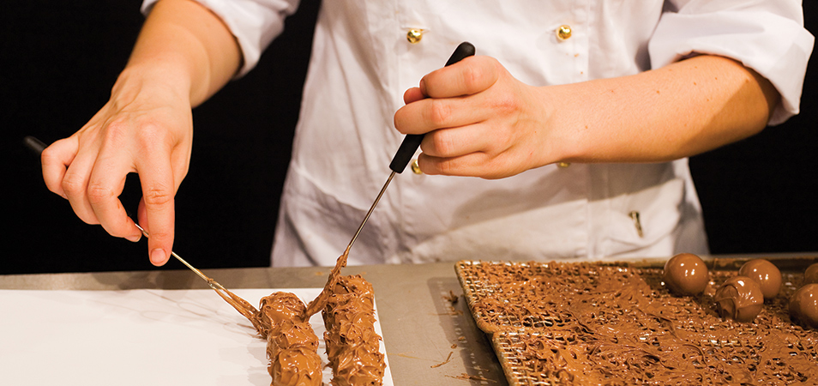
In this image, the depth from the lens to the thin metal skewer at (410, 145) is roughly 46.1 cm.
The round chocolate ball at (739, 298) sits 46.4 cm from the camera.
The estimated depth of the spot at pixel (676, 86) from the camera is 52.8 cm.
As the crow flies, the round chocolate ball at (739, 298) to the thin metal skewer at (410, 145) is 22.4 cm.
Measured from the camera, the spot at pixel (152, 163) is 45.9 cm away.
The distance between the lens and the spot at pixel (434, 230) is 60.5 cm.
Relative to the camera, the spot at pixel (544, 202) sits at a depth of 59.3 cm.
